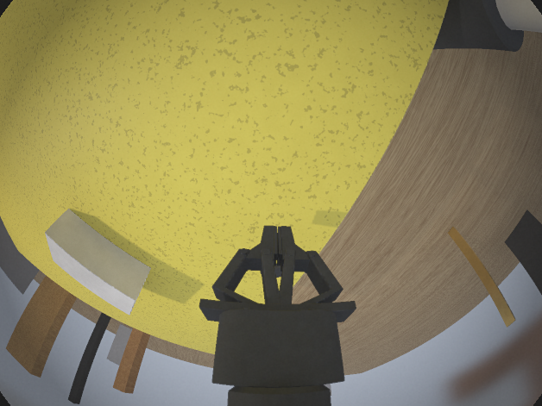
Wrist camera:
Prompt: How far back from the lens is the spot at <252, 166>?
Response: 16.0 cm.

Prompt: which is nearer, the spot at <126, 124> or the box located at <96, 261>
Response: The spot at <126, 124>.

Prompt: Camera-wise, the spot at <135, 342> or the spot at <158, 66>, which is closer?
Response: The spot at <158, 66>.

